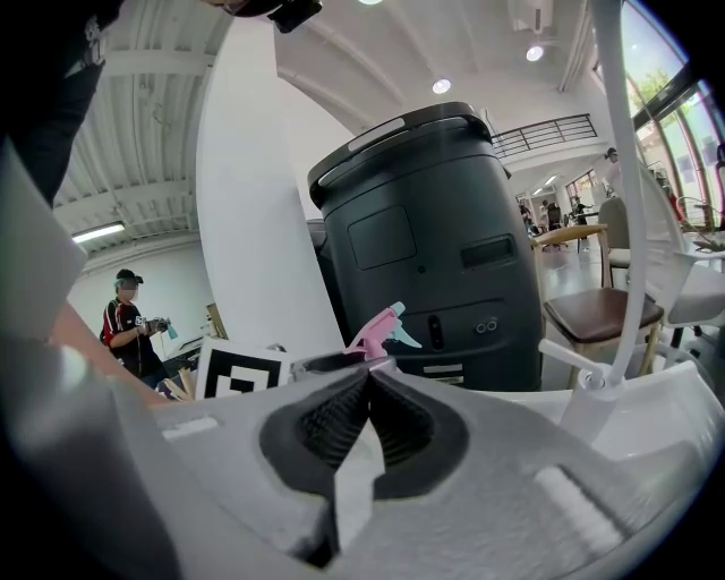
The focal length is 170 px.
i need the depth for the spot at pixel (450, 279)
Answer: Depth: 35.0 centimetres.
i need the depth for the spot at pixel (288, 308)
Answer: Depth: 36.1 centimetres.
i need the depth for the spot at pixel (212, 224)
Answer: Depth: 25.2 centimetres.
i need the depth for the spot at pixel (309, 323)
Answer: Depth: 39.8 centimetres.
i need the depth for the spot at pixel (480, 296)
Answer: Depth: 33.1 centimetres.
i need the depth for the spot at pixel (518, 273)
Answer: Depth: 29.4 centimetres.
